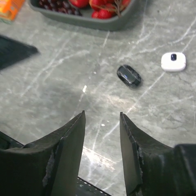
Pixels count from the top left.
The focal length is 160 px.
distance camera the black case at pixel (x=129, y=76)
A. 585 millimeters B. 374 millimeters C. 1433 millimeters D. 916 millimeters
B.

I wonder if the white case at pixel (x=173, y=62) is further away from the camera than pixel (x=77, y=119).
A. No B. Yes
B.

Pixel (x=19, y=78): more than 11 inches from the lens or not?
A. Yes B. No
A.

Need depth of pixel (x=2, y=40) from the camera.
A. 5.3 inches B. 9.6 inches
B.

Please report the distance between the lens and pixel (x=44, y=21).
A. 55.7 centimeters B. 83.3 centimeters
A.

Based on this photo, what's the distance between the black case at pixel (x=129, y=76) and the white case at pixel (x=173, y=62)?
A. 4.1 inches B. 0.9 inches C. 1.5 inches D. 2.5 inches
A.

